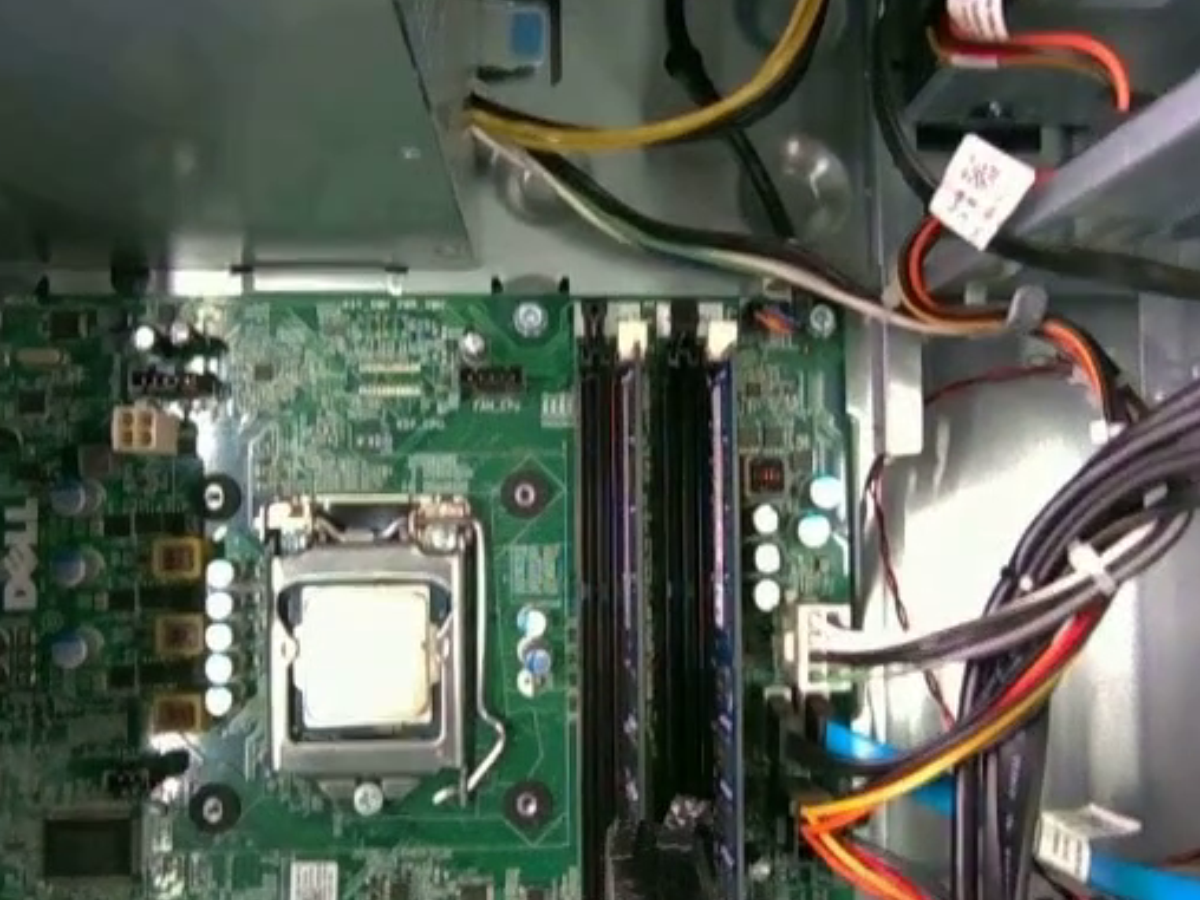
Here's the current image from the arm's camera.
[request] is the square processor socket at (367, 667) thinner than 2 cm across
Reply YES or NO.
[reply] NO
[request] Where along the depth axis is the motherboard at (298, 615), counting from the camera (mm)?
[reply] About 222 mm
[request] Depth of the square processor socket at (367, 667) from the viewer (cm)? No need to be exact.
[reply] About 22 cm
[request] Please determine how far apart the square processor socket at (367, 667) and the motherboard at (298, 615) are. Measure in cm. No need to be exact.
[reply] About 2 cm
